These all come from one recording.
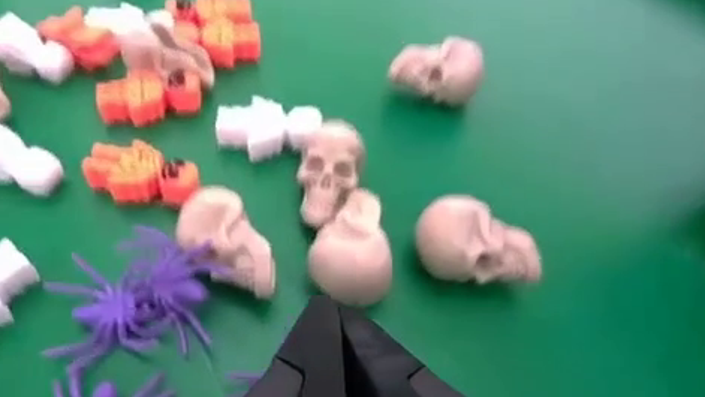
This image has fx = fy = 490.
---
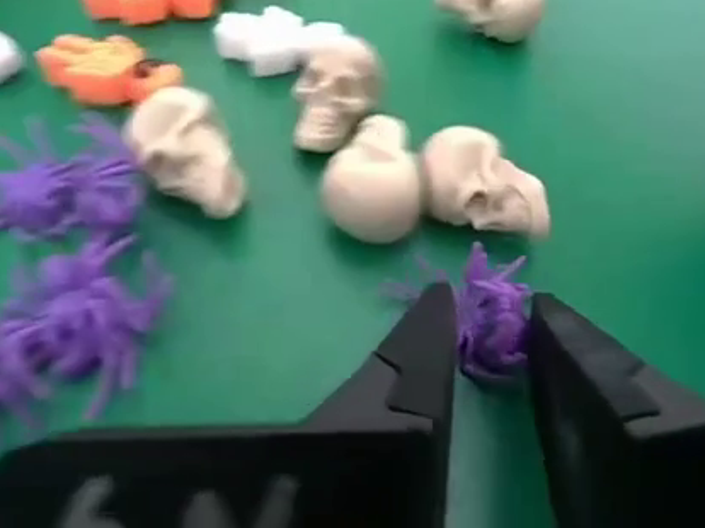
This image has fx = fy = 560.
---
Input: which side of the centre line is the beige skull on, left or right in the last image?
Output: Right
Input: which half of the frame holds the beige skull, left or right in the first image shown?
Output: Left
